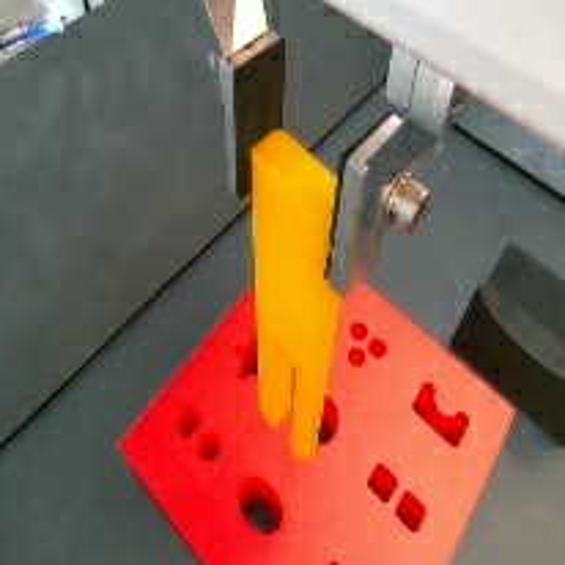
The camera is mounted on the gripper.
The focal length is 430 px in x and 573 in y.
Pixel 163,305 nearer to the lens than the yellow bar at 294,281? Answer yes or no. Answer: no
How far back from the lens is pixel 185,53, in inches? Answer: It's 17.8 inches away.
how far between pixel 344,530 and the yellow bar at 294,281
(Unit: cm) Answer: They're about 20.3 centimeters apart.
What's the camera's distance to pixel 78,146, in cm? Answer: 39.3 centimeters from the camera.
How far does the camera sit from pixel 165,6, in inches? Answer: Roughly 17.4 inches.
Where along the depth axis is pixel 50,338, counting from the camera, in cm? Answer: 39.1 centimeters.
